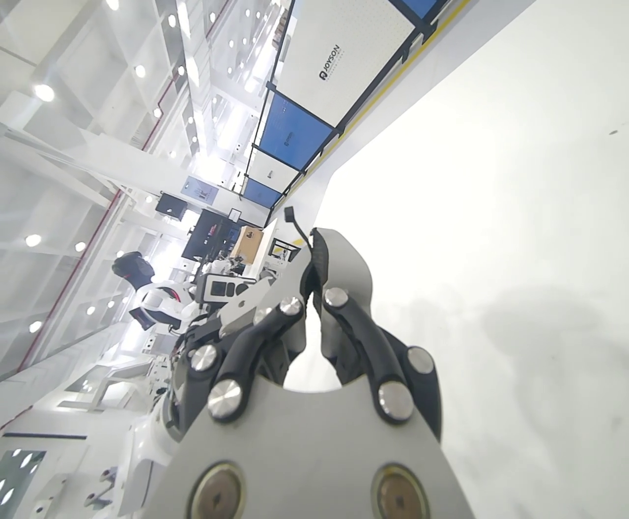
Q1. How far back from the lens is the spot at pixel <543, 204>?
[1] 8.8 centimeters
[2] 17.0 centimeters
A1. 2

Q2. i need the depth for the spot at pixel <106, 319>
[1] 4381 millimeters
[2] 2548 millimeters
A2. 1

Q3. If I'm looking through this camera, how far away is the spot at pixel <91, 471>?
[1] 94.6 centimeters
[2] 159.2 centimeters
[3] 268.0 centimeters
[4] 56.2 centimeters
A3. 3

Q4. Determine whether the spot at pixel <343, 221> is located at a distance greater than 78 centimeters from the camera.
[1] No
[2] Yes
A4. 1

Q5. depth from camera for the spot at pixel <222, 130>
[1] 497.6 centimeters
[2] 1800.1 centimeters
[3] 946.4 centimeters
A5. 1

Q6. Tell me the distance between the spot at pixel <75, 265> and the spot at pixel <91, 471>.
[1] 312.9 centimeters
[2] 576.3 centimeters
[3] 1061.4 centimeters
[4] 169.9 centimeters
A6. 1

